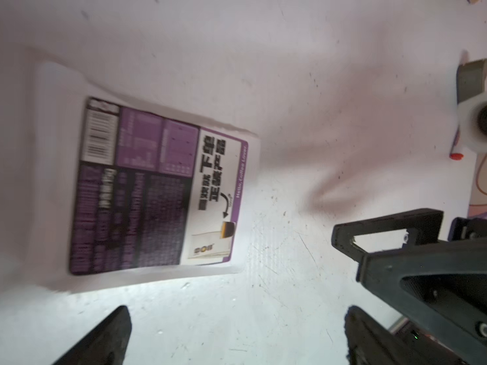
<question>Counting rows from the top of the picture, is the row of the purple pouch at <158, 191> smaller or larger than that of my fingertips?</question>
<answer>Smaller</answer>
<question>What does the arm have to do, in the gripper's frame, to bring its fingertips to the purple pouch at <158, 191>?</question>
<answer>Left 4.5 centimetres, up 3.1 centimetres, forward 5.3 centimetres</answer>
